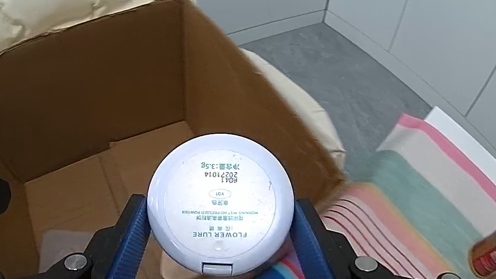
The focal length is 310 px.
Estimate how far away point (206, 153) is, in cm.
11.9
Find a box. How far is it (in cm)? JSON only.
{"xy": [75, 113], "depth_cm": 37.5}
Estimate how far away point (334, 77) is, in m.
1.245
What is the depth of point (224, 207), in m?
0.109
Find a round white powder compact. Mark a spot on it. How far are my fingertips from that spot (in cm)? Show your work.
Where the fingertips would meet: at (220, 208), depth ~ 12.9 cm
Round white powder compact: at (219, 197), depth ~ 11.1 cm
Ahead = object depth - fingertip depth = 11.1 - 12.9 = -1.8 cm
Right of the fingertips ~ 0.0 cm
Down from the fingertips ~ -0.9 cm
Distance = sqrt(ahead**2 + right**2 + down**2) = sqrt((-1.8)**2 + 0.0**2 + (-0.9)**2) = 2.0 cm
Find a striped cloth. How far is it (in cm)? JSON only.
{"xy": [420, 204], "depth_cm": 35.1}
